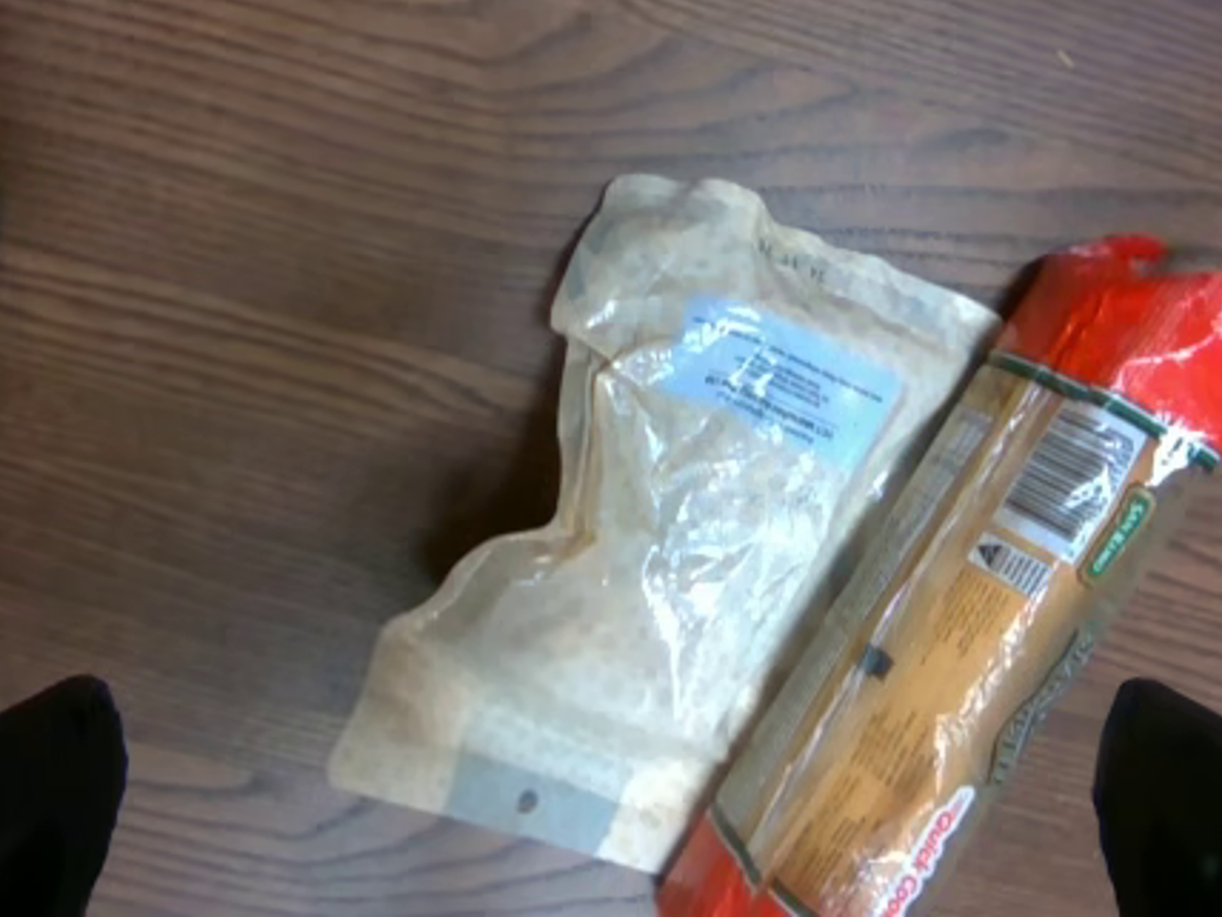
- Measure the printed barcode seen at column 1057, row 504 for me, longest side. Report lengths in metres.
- Roughly 0.04 metres.
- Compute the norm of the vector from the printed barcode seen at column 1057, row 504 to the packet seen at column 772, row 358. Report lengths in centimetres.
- I get 9 centimetres.
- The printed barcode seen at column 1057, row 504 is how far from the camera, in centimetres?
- Close to 27 centimetres.
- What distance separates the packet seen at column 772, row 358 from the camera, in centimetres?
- It's 29 centimetres away.
